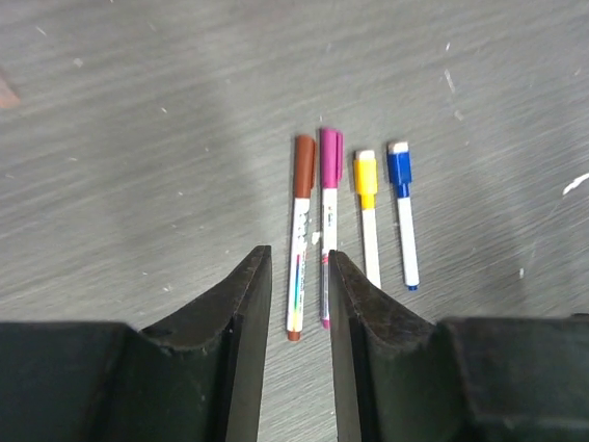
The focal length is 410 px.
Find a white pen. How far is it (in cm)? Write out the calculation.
Pixel: (399, 151)
Endpoints: (397, 143), (412, 291)
Apparent size = √((412 - 397)² + (291 - 143)²) = 149 px
True size ≈ 11.1 cm
Distance = focal length · true size / apparent size = 410 · 11.1 / 149 = 30.5 cm
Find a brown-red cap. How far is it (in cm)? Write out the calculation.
Pixel: (304, 169)
Endpoints: (305, 135), (305, 198)
Apparent size = 198 - 135 = 63 px
True size ≈ 4.1 cm
Distance = focal length · true size / apparent size = 410 · 4.1 / 63 = 26.7 cm
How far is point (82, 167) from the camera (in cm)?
24.4
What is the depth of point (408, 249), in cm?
29.9
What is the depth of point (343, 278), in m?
0.110
